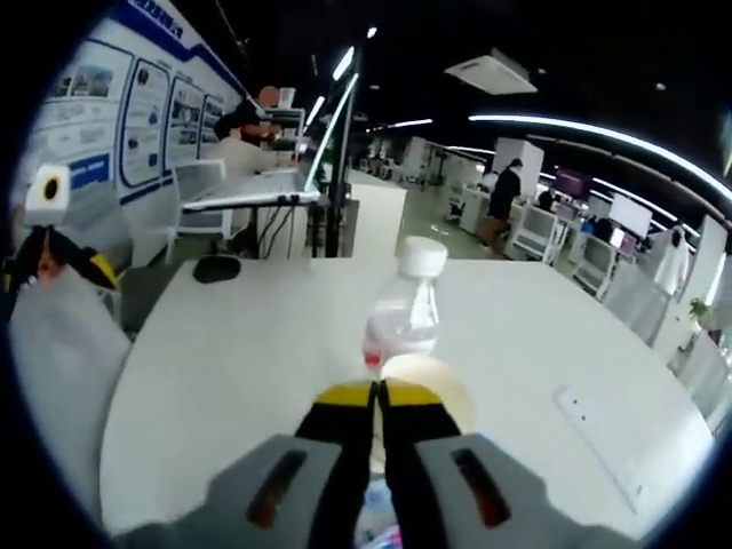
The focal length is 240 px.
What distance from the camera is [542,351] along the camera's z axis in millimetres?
331

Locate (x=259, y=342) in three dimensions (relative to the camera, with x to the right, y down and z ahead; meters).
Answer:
(-0.148, 0.087, 0.274)

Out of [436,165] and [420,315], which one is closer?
[420,315]

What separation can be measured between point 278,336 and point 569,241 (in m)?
5.083

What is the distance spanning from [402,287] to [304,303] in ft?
0.782

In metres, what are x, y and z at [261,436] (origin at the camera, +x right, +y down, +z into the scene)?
(-0.105, 0.151, 0.168)

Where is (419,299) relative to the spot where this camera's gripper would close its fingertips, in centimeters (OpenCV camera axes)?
(2.0, -3.9, 3.8)

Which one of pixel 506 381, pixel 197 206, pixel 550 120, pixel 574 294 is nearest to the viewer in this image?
pixel 506 381

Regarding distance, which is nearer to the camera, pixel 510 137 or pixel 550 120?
pixel 550 120

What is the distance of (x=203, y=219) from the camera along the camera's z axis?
4.164ft

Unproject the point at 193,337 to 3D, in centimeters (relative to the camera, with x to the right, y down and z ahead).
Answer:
(-24.3, 8.5, 24.8)

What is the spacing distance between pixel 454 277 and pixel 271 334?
41.3 centimetres

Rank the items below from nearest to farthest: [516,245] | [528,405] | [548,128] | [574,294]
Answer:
[528,405]
[574,294]
[516,245]
[548,128]

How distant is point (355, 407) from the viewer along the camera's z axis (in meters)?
0.087

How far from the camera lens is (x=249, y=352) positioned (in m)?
0.256

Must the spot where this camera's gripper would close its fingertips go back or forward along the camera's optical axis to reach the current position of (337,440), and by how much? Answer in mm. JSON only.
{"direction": "back", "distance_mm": 63}

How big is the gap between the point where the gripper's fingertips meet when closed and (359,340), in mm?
192

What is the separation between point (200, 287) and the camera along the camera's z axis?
344 mm

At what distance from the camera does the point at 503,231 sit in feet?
9.672

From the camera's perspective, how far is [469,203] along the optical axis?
12.312ft

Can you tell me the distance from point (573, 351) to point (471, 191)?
12.827 feet

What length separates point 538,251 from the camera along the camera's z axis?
7.112 ft

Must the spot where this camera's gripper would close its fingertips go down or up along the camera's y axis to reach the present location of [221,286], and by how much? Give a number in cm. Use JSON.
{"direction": "up", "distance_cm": 3.5}

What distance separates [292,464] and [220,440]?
18.5 cm

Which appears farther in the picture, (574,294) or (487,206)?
(487,206)

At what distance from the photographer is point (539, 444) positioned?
176 mm

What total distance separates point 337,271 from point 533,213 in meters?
2.557
